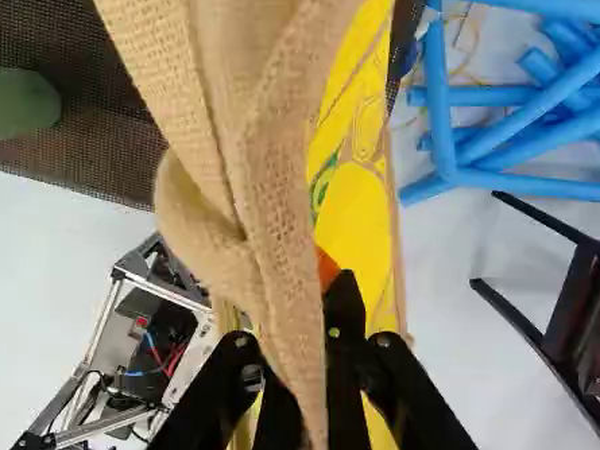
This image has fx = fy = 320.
Give me the range from the camera to the spot at pixel [461, 342]. In centimetres, please. Approximately 129.1 cm.
What's the z-distance of the spot at pixel [473, 381] from the camera? In centimetres, please. Approximately 136.0 cm.
Report the depth value at the spot at pixel [18, 319]. In centimetres, please. Approximately 136.1 cm.
Estimate depth: the spot at pixel [440, 19]. In centimetres, please. Approximately 81.2 cm.
How far away from the viewer does the spot at pixel [473, 258] sit? In centimetres, please. Approximately 115.2 cm.
Estimate the distance between the camera and the spot at pixel [556, 201]. In centimetres, please. Approximately 105.8 cm.
Depth of the spot at pixel [397, 410] from the viewer? In centimetres, please. Approximately 11.5 cm.
